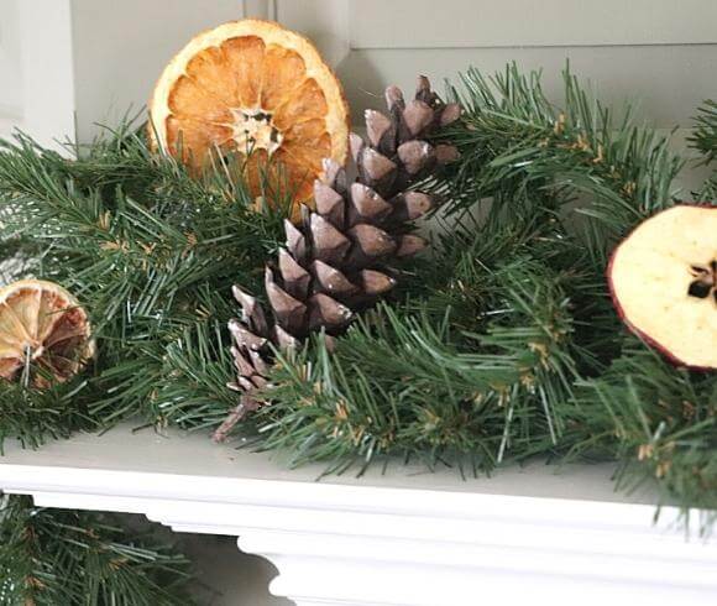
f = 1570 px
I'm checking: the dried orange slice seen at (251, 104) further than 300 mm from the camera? yes
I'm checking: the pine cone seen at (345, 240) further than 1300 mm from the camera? no
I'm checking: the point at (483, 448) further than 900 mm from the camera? no
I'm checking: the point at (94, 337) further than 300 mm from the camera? yes
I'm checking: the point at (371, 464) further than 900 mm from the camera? no
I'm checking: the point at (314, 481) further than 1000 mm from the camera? no
